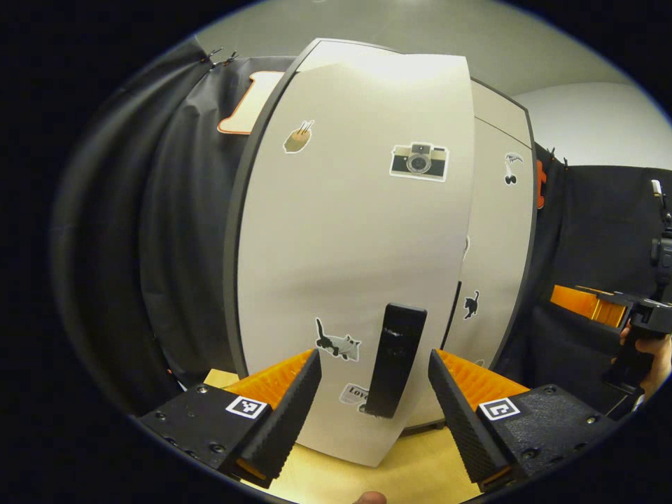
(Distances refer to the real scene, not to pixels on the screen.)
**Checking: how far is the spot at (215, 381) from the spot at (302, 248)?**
Around 829 millimetres.

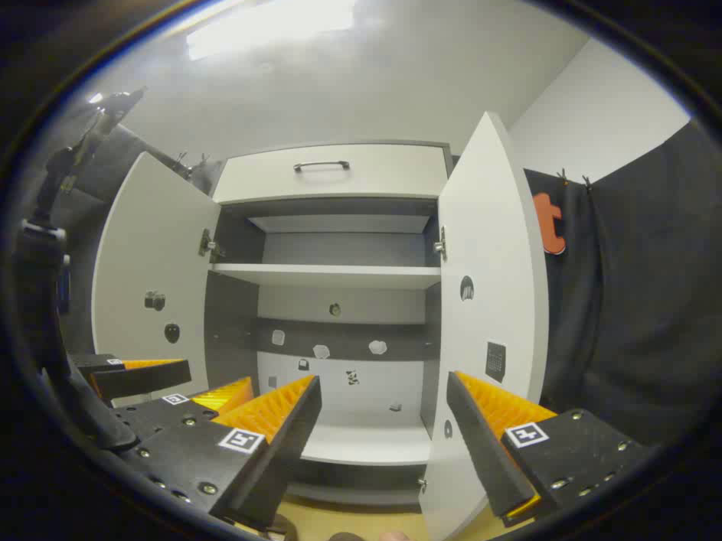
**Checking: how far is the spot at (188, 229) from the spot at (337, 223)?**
Around 363 millimetres.

